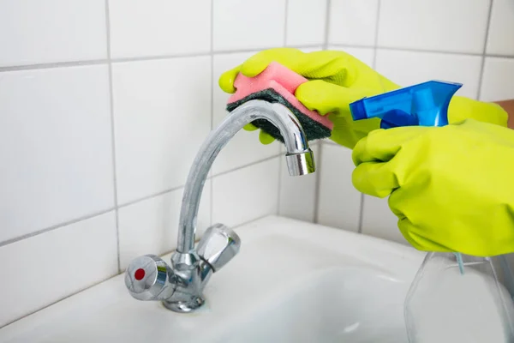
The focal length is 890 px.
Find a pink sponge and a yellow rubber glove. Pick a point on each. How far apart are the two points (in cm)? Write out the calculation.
Pink sponge: at (283, 94), depth ≈ 73.1 cm
Yellow rubber glove: at (344, 89), depth ≈ 72.7 cm
Difference in the image plane ≈ 5.1 cm
Depth difference = 73.1 - 72.7 = 0.4 cm
Straight-line distance = √(difference in the image plane² + depth difference²) = √(5.1² + 0.4²) = 5.1 cm
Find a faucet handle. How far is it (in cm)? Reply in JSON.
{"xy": [150, 279], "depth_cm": 74.0}
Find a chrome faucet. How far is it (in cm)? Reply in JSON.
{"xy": [218, 236], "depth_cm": 80.0}
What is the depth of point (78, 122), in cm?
74.7
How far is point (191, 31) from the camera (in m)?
0.838
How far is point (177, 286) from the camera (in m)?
0.779
